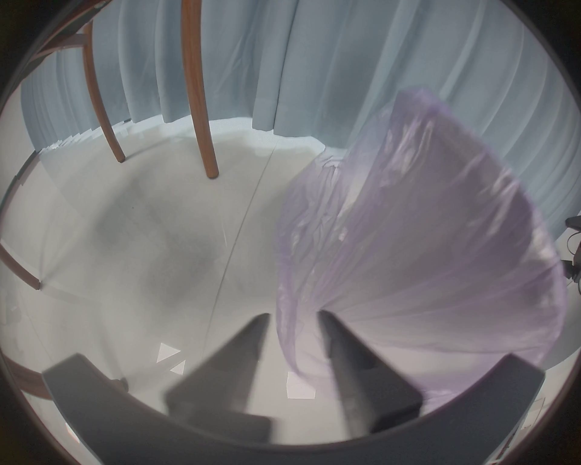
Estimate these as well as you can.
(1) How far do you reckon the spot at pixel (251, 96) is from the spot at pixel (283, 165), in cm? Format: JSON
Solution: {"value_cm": 27.0}
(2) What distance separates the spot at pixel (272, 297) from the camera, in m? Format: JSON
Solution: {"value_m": 0.213}
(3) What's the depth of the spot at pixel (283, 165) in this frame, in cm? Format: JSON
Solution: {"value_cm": 37.1}
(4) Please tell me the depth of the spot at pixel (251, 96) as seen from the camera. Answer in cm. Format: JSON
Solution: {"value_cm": 37.8}
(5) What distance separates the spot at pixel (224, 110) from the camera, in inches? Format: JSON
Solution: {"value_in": 15.1}
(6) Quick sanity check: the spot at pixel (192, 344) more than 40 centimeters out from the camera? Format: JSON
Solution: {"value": false}
